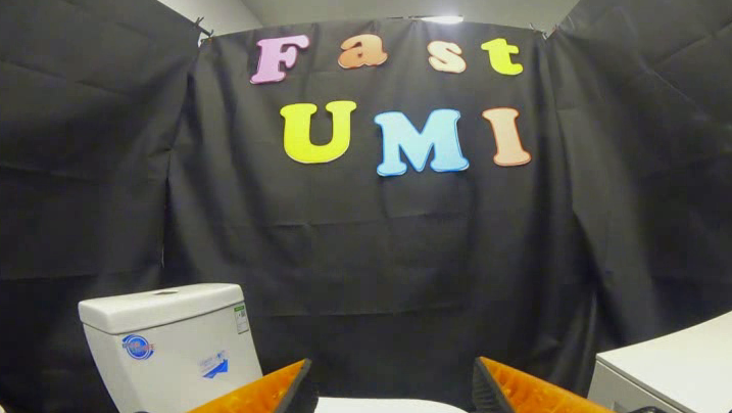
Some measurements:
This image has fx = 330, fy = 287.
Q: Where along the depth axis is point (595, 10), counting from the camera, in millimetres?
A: Around 901 millimetres.
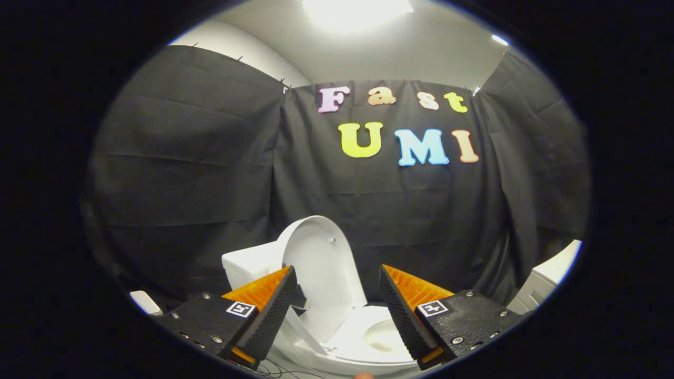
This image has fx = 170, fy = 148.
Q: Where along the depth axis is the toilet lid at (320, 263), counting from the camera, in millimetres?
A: Around 434 millimetres.
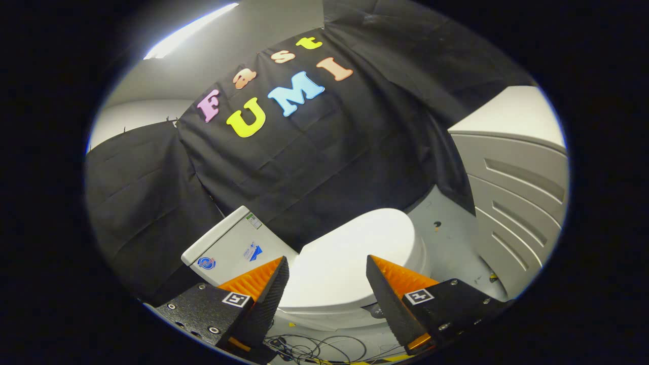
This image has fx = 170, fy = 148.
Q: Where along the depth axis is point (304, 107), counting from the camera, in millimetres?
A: Around 1023 millimetres.
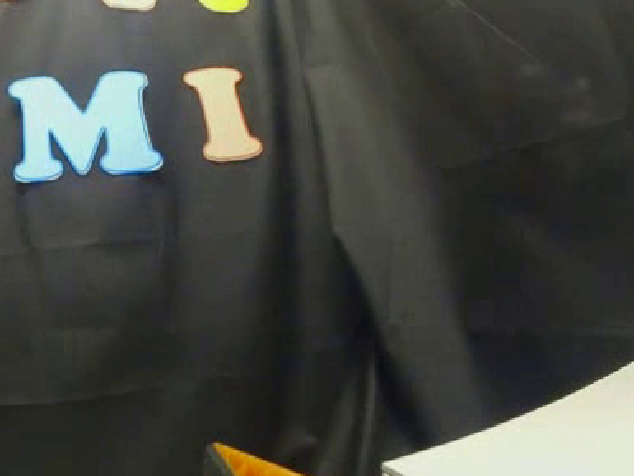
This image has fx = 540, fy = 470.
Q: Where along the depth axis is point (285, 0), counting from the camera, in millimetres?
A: Around 1560 millimetres.
